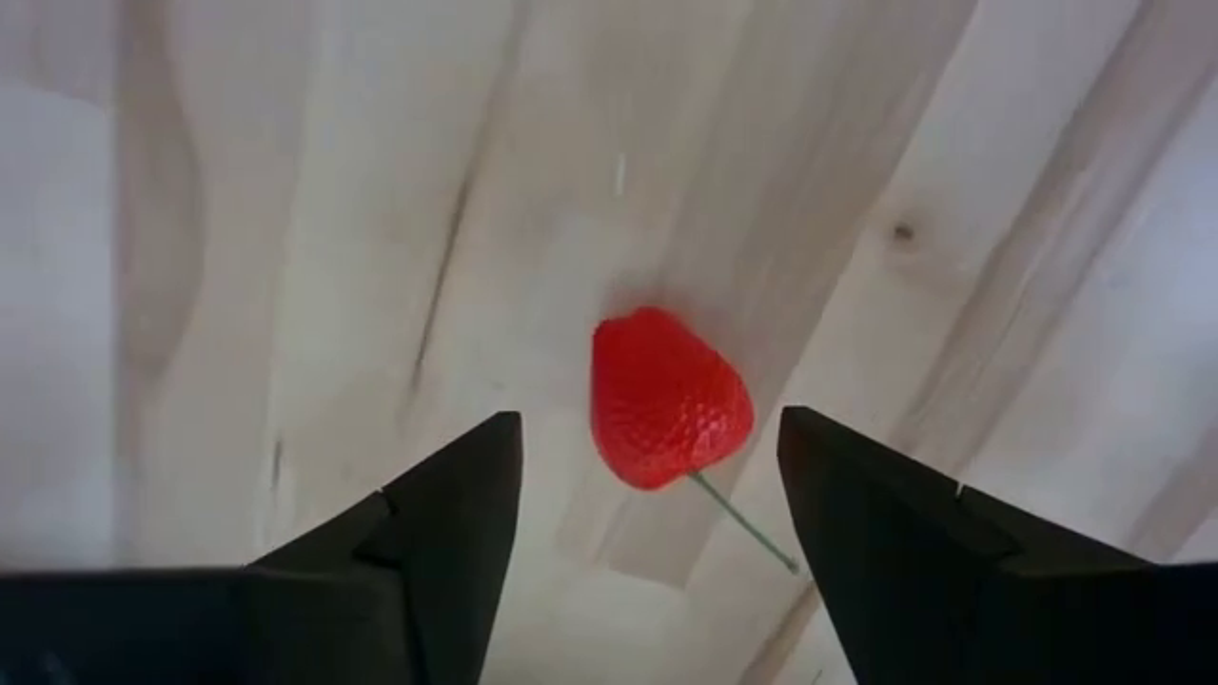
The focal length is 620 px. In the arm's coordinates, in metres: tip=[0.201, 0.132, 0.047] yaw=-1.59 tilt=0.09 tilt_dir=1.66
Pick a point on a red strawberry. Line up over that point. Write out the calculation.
Red strawberry: pixel (670, 396)
Where the gripper would land: (667, 378)
Offset right in the picture ≈ 0.001 m
Offset up in the picture ≈ -0.004 m
Picture right, in the arm's axes = (cos(yaw), sin(yaw)) = (cos(-1.59), sin(-1.59)) = (-0.019, -1.000)
Picture up, in the arm's axes = (-sin(yaw), cos(yaw)) = (1.000, -0.019)
Move = offset right × picture right + offset up × picture up = 0.001 × (-0.019, -1.000) + (-0.004) × (1.000, -0.019) = (-0.004, -0.001) m
New position = tip + move = (0.201, 0.132) + (-0.004, -0.001) = (0.197, 0.131) m
Distance to move = √((-0.004)² + (-0.001)²) = 0.004 m
Lined up before moving (within 0.02 m)? 0.004 < 0.02, so yes
